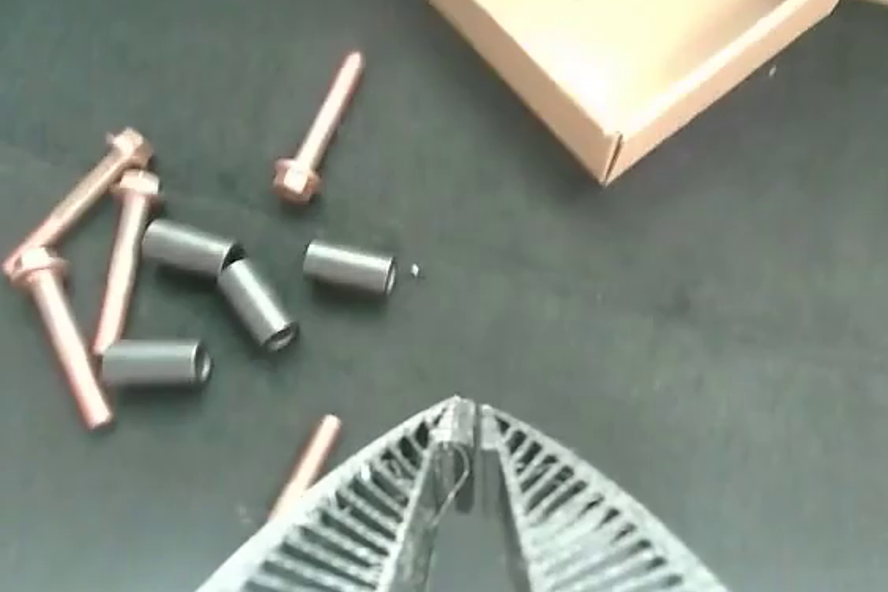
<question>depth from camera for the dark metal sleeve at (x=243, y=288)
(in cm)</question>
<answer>Around 29.2 centimetres.</answer>
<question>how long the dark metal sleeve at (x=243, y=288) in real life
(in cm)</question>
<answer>It's about 4.0 centimetres long.</answer>
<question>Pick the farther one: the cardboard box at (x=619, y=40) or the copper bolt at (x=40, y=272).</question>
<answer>The cardboard box, I'd say.</answer>
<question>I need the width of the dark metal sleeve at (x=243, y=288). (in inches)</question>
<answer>Roughly 0.6 inches.</answer>
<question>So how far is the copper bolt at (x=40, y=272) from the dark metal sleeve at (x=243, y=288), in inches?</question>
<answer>About 3.2 inches, straight-line.</answer>
